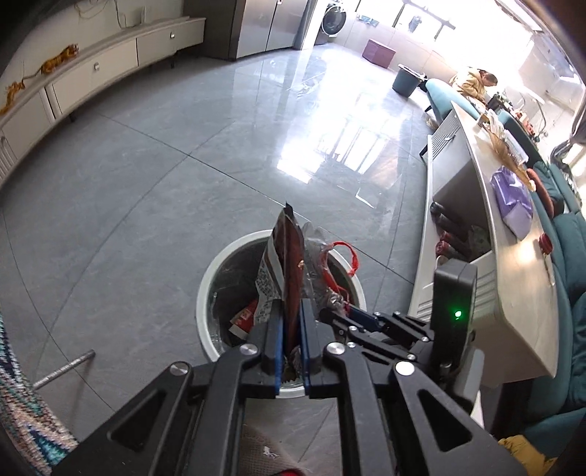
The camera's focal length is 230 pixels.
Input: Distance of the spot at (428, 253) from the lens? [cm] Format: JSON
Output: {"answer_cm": 57.4}
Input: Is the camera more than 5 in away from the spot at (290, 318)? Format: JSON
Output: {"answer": false}
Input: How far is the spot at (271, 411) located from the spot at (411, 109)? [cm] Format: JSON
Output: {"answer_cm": 229.0}
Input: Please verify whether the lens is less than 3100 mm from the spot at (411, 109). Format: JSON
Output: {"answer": true}
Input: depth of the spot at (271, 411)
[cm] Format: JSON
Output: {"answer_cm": 44.0}
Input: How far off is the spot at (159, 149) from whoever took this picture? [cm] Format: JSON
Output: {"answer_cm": 70.5}
